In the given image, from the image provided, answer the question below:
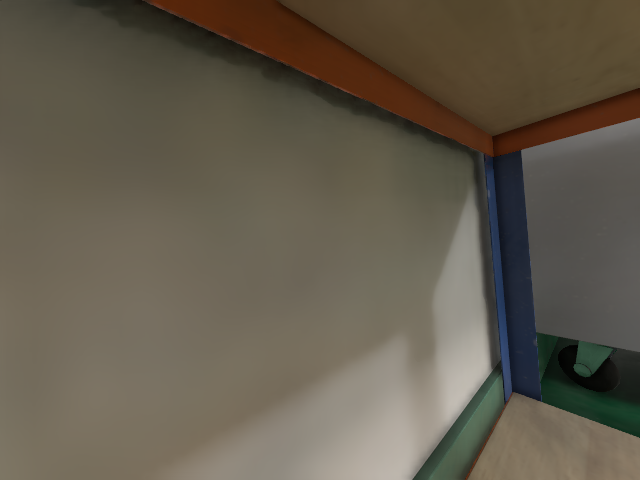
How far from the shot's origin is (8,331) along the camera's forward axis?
0.263ft

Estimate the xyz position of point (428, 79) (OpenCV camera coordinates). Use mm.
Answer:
(100, -148, 214)

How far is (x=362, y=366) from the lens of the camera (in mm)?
188

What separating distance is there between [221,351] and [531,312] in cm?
44.4

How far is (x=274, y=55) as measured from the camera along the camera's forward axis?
0.426 feet

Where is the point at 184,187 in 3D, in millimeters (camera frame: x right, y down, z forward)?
(-68, -26, 115)

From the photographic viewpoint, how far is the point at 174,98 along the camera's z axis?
0.12 meters

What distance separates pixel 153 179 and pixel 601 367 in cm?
80.1

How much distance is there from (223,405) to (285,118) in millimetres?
173

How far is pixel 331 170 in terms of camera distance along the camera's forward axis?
177 mm

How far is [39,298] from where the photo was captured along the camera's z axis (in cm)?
8.5

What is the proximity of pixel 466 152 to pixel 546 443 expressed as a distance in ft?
1.29

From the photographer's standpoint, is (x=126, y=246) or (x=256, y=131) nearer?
(x=126, y=246)

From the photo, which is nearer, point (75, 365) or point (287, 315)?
point (75, 365)

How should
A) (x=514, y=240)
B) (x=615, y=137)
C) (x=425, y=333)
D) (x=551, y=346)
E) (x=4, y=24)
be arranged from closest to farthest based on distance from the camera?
(x=4, y=24) < (x=425, y=333) < (x=514, y=240) < (x=615, y=137) < (x=551, y=346)

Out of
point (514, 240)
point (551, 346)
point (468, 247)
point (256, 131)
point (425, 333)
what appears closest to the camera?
point (256, 131)

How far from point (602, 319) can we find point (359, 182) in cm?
58.9

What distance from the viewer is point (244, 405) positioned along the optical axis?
12.8 cm

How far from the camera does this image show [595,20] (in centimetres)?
16.5

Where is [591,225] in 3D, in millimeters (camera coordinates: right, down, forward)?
(514, -27, 439)

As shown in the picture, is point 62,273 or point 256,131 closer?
point 62,273

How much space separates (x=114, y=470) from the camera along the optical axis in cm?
9.5

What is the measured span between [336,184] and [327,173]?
11 millimetres
